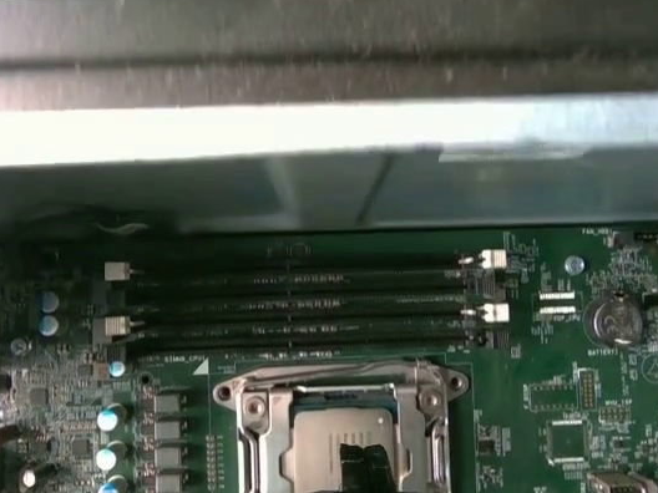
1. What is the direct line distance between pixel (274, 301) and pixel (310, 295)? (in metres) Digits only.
0.015
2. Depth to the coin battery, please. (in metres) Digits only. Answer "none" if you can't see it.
0.196
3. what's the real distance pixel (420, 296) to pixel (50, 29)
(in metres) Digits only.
0.166
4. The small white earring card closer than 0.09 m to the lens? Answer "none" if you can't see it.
none
